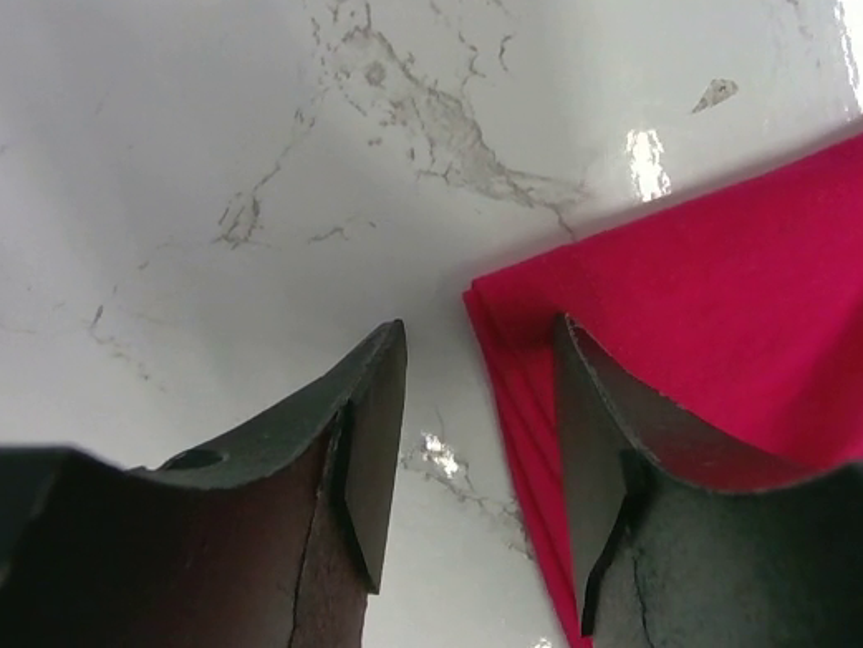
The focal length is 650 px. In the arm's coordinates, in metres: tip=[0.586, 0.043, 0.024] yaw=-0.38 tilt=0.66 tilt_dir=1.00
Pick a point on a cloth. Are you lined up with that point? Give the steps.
Cloth: at (810, 304)
Spot straight below the gripper: (473, 326)
Error right in the image ≈ 0.087 m
Error up in the image ≈ 0.001 m
Image right, in the arm's axes = (cos(yaw), sin(yaw)) = (cos(-0.38), sin(-0.38)) = (0.929, -0.371)
Image up, in the arm's axes = (-sin(yaw), cos(yaw)) = (0.371, 0.929)
Move = error right × image right + error up × image up = 0.087 × (0.929, -0.371) + 0.001 × (0.371, 0.929) = (0.081, -0.031) m
Target = tip + move = (0.586, 0.043) + (0.081, -0.031) = (0.667, 0.012) m
Length of the move = √(0.081² + (-0.031)²) = 0.087 m
Lined up (within 0.02 m)? 0.087 ≥ 0.02, so no
